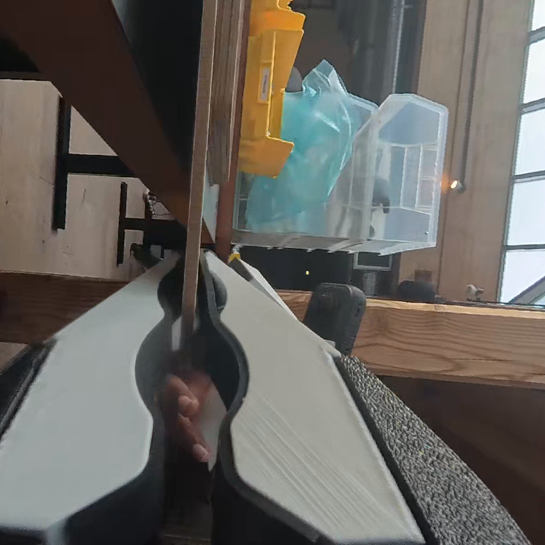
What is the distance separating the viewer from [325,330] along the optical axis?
15.77 inches

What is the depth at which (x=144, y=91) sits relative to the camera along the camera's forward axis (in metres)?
0.151

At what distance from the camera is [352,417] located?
0.083m

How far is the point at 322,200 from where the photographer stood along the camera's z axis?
1074 millimetres

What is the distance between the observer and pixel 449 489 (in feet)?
0.241

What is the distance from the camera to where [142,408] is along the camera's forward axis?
7.7 cm

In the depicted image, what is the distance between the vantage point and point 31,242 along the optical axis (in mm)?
1706
